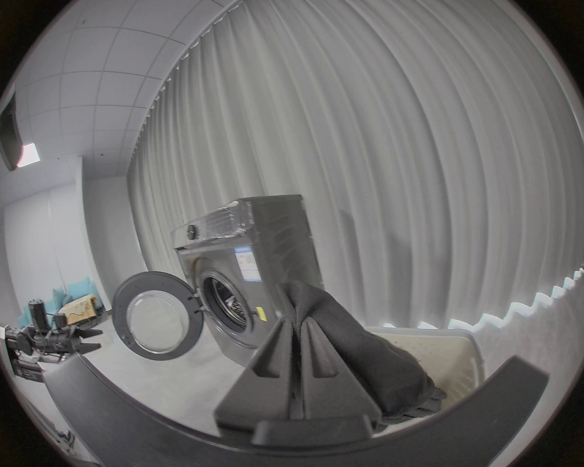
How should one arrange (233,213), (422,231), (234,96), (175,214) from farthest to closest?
(175,214) > (234,96) > (422,231) > (233,213)

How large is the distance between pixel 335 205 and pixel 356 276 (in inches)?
14.86

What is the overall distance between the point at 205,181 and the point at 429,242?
1416mm

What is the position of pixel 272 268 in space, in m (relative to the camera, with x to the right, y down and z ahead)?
(-0.060, 0.108, 0.474)

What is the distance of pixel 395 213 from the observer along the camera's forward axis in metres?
0.586

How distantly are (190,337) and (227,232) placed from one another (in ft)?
2.135

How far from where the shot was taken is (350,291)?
0.805m

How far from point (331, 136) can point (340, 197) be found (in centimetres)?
27.7

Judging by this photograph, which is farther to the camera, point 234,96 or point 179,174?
point 179,174

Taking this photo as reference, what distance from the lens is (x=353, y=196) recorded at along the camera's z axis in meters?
0.634

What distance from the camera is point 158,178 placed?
152.6 cm

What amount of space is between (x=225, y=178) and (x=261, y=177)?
272mm

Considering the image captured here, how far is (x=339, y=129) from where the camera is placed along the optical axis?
1.944 feet

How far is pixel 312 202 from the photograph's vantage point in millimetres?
744

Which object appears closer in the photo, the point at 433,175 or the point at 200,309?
the point at 433,175

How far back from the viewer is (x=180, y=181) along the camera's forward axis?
4.033ft

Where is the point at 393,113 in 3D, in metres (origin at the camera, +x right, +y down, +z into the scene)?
(0.398, -0.469, 0.463)

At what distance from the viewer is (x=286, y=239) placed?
1.878ft

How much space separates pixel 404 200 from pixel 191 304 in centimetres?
106.0

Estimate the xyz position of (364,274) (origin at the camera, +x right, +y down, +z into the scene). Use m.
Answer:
(0.333, 0.193, 0.681)

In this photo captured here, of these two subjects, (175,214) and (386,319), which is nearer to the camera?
(386,319)

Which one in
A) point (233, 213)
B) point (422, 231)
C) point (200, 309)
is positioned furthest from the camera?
point (200, 309)

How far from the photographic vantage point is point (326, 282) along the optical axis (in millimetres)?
805
